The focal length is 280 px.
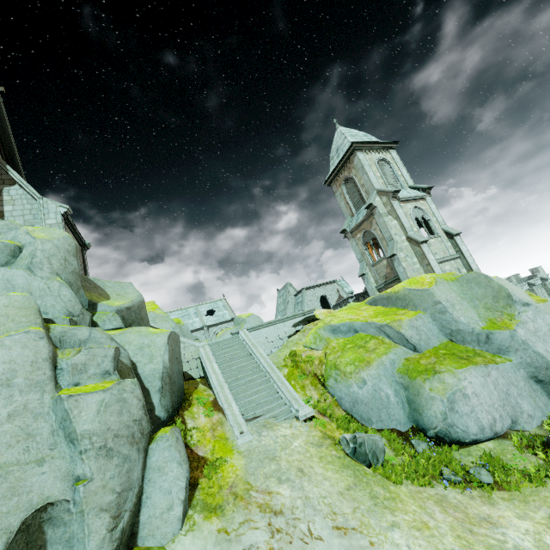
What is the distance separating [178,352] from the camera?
12.0 m

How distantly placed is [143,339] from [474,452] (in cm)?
1332

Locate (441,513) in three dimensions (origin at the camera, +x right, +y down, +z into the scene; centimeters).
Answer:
(462, 662, 763)

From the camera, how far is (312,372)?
13.9 metres

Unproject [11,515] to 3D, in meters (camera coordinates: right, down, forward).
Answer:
(-4.70, 4.28, 4.90)

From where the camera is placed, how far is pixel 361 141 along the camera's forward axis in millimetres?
25953

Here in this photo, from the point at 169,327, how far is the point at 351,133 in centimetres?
2548

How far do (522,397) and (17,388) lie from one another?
675 inches

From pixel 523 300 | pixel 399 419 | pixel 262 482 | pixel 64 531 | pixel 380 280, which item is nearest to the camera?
pixel 64 531

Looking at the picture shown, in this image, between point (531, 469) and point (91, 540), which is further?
point (531, 469)

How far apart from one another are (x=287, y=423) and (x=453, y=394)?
6.68m

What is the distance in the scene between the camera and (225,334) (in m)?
24.9

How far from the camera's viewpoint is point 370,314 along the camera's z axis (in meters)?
16.6

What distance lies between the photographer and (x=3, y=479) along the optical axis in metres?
5.08

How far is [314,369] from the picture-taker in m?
14.2

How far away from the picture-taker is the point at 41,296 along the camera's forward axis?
367 inches

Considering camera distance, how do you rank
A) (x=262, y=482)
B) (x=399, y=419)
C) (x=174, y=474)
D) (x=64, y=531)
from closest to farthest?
(x=64, y=531) → (x=174, y=474) → (x=262, y=482) → (x=399, y=419)

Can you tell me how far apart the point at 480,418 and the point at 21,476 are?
14.0 meters

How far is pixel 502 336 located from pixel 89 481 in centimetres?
1570

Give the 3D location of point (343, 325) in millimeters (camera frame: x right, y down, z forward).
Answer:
(3952, 2908, 15906)

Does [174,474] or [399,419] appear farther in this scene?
[399,419]

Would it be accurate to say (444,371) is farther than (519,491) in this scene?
Yes

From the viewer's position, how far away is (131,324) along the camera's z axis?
12.9 metres
